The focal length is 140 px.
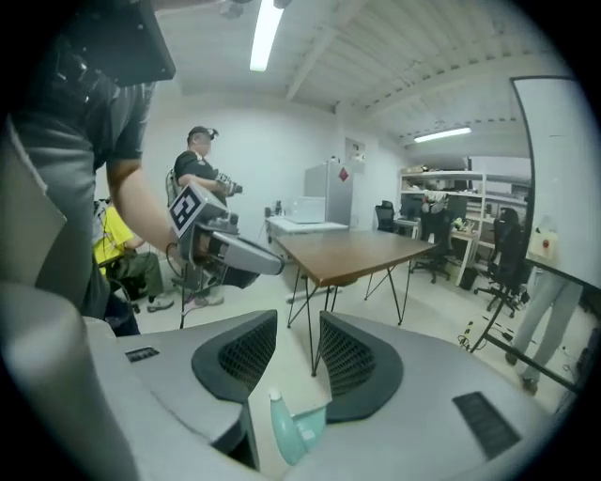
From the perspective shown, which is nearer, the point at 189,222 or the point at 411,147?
the point at 189,222

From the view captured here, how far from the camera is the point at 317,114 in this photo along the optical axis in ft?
10.23

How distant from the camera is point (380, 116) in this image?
10.943 feet

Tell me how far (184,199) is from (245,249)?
0.19 m

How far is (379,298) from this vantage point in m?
2.09

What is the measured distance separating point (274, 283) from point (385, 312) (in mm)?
1961

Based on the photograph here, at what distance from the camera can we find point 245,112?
8.349 ft

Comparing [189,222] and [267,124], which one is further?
[267,124]

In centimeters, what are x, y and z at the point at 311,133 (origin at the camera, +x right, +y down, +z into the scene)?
(35.4, -258.2, 317.4)

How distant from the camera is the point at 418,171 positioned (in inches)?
148.47

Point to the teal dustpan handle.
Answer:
(293, 427)

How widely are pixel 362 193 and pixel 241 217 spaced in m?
3.24

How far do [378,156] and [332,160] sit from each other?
2.55 metres

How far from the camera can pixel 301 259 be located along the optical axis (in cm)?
82.6

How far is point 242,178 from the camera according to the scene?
9.476ft

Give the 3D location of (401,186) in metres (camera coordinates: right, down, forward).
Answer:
(3.991, -1.860, 4.583)

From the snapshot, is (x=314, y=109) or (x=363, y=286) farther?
(x=314, y=109)

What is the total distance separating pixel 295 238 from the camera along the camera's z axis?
134.7 cm
